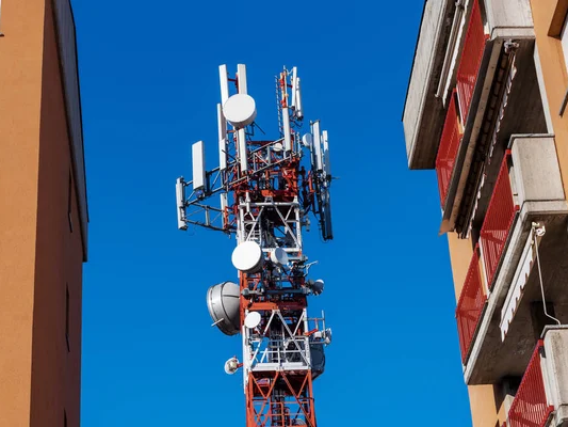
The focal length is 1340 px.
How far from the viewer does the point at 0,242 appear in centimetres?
1985

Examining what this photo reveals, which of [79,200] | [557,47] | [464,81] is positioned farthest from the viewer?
[79,200]

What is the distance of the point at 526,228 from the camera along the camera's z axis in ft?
55.6

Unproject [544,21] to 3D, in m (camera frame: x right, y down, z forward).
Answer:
(3.26, -2.40, 16.86)

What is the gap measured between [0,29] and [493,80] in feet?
27.3

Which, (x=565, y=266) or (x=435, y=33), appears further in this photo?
(x=435, y=33)

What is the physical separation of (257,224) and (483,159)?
35596 millimetres

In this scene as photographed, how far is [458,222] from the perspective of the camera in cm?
2303

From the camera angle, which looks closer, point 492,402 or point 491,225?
point 491,225

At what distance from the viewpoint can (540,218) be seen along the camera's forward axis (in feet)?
54.7

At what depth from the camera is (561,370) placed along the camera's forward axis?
15.7m

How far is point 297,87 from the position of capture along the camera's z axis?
185 ft

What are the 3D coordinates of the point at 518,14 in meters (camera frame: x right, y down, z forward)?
(3.06, -2.59, 17.53)

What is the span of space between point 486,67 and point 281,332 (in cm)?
3752

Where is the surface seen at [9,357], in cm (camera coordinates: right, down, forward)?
(-390, 204, 1909)

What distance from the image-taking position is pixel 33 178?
67.3ft

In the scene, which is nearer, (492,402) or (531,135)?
(531,135)

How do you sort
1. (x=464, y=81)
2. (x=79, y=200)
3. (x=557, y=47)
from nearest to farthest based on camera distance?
1. (x=557, y=47)
2. (x=464, y=81)
3. (x=79, y=200)

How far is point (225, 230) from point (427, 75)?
34.4m

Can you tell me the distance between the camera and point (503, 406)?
22.3m

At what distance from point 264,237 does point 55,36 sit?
109ft

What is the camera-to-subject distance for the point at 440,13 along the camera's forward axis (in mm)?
21550

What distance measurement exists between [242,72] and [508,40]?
39443 mm
